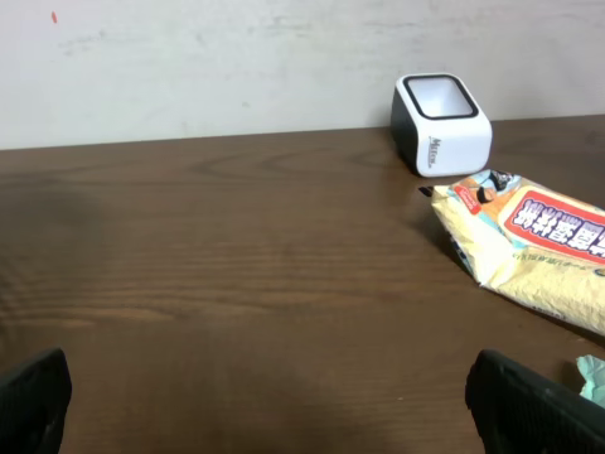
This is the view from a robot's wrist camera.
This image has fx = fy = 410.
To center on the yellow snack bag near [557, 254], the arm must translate right.
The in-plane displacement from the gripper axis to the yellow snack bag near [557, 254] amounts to 9.0in to the right and 3.4in down.
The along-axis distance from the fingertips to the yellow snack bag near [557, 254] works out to 8.1in.
